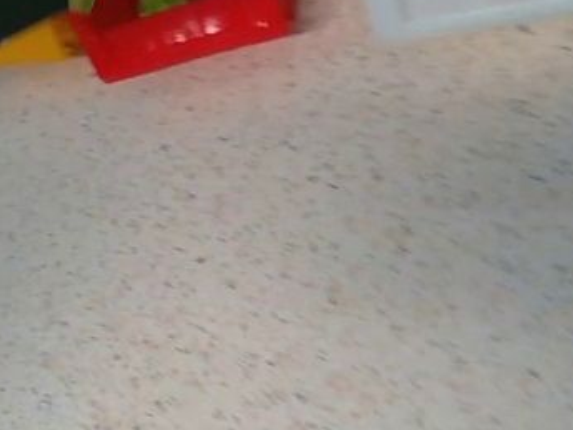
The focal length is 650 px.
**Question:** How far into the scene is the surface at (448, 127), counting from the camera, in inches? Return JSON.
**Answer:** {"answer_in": 11.6}

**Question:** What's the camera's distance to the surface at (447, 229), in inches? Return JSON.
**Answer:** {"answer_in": 11.1}

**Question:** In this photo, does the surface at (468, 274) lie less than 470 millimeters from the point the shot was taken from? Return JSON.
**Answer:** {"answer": true}

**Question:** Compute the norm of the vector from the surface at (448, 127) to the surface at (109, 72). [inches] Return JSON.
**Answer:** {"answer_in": 7.4}

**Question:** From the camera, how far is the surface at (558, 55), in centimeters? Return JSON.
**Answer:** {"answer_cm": 28.2}

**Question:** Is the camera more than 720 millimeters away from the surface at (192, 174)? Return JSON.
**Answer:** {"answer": false}

